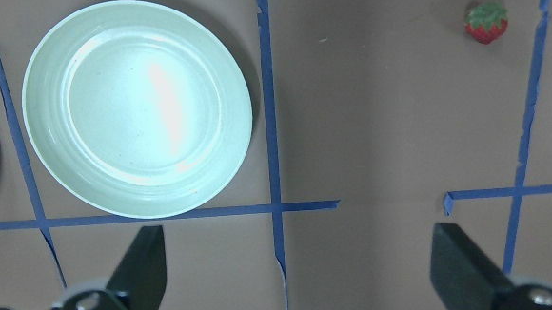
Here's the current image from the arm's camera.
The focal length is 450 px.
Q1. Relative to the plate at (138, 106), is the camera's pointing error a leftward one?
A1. no

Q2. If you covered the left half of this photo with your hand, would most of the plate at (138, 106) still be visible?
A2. no

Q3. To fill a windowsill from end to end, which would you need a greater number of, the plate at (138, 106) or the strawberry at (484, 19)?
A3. the strawberry

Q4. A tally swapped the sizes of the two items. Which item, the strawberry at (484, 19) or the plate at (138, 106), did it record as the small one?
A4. the plate

